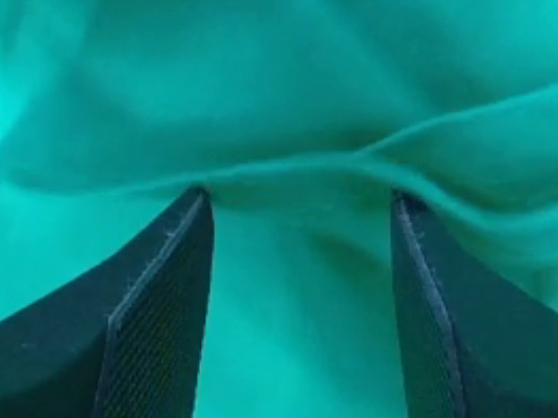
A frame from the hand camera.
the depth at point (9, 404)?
6.3cm
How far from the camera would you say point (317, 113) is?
18.6cm
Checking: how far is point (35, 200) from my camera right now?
22.6cm
